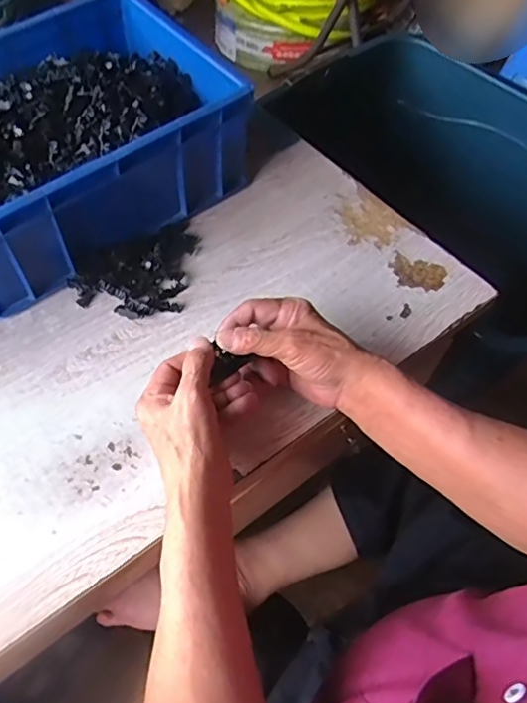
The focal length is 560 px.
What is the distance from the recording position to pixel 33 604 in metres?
0.414

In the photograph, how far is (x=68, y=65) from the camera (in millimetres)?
614

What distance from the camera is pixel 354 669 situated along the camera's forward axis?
1.400 feet

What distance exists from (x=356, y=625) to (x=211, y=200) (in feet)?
1.574

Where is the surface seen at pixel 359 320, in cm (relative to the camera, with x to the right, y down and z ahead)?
(9.4, -3.0, 57.5)

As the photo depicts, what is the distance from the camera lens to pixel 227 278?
609mm

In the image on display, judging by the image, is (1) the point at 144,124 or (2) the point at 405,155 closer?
(1) the point at 144,124

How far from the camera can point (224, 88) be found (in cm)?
60.0

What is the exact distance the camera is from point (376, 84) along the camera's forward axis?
97.7 cm

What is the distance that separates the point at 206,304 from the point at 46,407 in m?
0.191

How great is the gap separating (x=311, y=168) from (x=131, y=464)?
43.1 cm

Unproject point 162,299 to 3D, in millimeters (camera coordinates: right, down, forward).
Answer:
(-107, -53, 578)

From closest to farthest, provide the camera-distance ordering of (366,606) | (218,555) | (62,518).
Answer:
(218,555) < (62,518) < (366,606)

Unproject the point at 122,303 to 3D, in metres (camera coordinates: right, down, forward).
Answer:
(-0.150, -0.049, 0.578)

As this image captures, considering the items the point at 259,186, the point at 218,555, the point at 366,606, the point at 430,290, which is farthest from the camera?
the point at 259,186

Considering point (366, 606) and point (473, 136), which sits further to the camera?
point (473, 136)

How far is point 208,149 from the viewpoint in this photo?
1.966 ft

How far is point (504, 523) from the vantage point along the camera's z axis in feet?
1.437

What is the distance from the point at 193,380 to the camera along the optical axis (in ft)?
1.387

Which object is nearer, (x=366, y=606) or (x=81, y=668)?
(x=366, y=606)

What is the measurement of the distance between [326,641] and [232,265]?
39.1 centimetres

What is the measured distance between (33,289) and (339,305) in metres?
0.317

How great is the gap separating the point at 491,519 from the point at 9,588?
388 mm
